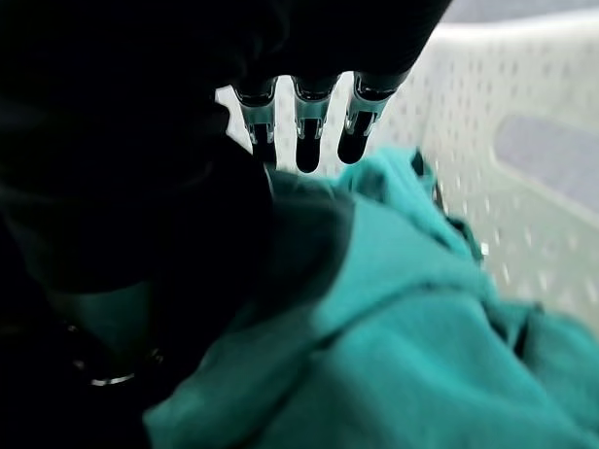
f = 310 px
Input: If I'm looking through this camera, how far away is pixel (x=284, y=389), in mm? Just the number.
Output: 82
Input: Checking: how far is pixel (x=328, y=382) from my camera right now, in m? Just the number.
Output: 0.08
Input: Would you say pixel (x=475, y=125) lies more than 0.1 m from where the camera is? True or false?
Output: True
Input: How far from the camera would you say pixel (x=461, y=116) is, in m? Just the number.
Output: 0.27
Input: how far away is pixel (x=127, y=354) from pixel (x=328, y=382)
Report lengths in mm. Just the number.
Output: 72
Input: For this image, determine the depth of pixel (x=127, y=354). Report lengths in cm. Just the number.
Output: 10
